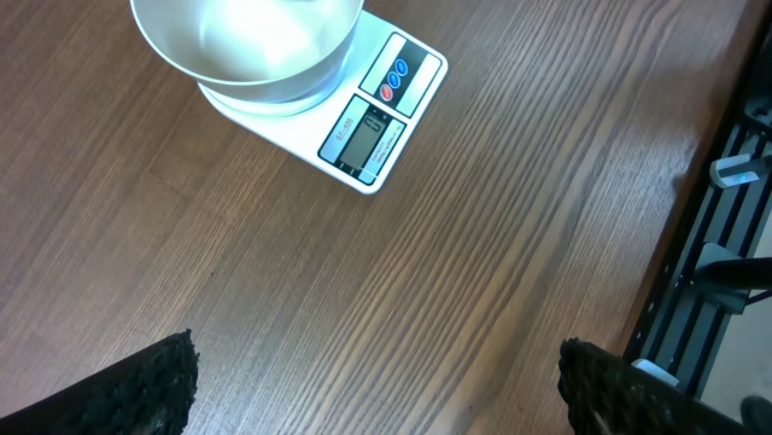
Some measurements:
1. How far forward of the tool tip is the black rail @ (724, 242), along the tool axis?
23.4 centimeters
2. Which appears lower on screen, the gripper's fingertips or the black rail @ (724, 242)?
the gripper's fingertips
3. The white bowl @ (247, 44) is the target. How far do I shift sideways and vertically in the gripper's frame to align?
left by 12.0 centimeters and up by 6.0 centimeters
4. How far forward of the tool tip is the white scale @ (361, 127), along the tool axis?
27.6 centimeters
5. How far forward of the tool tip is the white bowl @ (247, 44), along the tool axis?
29.7 centimeters
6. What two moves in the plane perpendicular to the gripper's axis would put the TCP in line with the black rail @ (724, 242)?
right by 30.4 centimeters and down by 10.0 centimeters
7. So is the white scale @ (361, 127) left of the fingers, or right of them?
left
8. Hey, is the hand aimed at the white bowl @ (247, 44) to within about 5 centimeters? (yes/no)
no
